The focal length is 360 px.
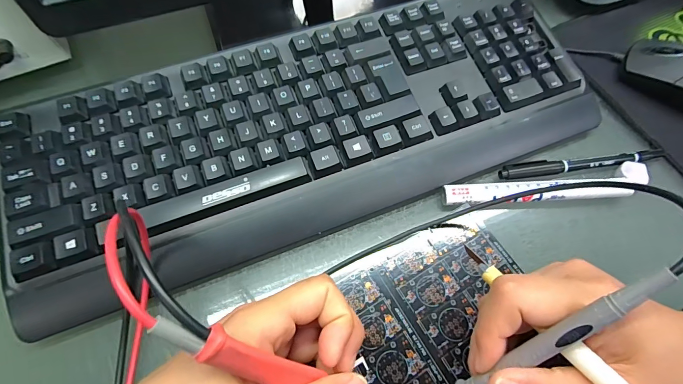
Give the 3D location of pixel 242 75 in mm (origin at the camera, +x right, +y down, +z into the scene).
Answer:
(-75, -88, 273)

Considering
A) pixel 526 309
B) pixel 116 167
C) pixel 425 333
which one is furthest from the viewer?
pixel 116 167

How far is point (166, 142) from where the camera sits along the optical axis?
0.843 feet

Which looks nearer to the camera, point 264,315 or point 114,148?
point 264,315

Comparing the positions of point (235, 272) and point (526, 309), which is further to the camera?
point (235, 272)

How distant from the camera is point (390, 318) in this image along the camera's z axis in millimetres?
229

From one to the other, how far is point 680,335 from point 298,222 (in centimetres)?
21.5

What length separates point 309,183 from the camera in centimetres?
25.3

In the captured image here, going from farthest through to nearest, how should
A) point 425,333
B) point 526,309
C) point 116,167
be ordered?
point 116,167
point 425,333
point 526,309

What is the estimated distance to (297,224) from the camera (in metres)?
0.253

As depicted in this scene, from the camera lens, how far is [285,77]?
0.272 m

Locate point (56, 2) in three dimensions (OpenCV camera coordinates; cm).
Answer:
(-19.3, -12.9, 25.0)

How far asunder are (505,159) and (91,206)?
29.5 centimetres

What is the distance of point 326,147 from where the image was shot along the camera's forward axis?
257mm

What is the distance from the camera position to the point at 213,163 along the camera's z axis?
251 millimetres

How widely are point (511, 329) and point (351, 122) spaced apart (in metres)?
0.168

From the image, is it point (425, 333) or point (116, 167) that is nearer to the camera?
point (425, 333)

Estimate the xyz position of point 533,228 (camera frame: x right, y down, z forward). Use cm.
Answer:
(14.5, 2.7, 26.2)

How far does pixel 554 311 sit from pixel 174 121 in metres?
0.259

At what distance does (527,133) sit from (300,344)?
0.229 m

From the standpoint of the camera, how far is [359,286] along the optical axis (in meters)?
0.238

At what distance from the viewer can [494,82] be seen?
0.279 meters

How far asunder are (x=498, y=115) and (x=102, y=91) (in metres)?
0.298
